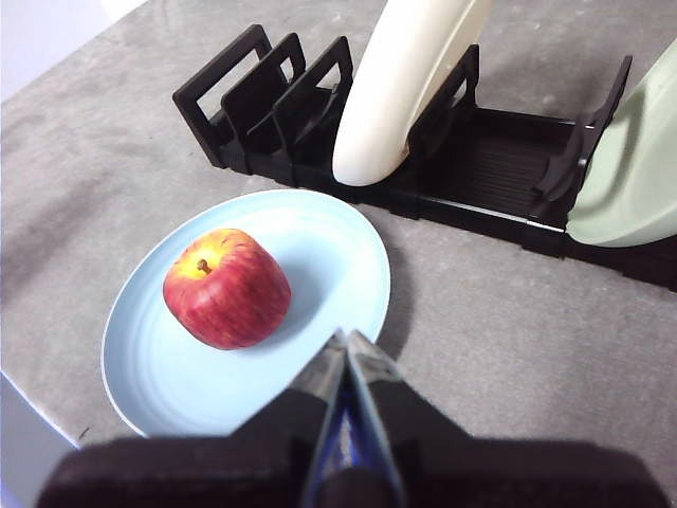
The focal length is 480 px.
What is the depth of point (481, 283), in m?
0.309
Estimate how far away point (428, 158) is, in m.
0.350
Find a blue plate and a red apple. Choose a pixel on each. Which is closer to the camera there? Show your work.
Blue plate: pixel (329, 266), depth ≈ 33.9 cm
Red apple: pixel (227, 289), depth ≈ 25.7 cm
Depths: 25.7 < 33.9
Answer: red apple
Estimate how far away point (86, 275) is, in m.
0.409
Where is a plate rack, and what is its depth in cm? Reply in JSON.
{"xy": [487, 170], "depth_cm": 36.2}
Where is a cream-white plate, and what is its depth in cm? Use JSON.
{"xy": [407, 79], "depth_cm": 24.3}
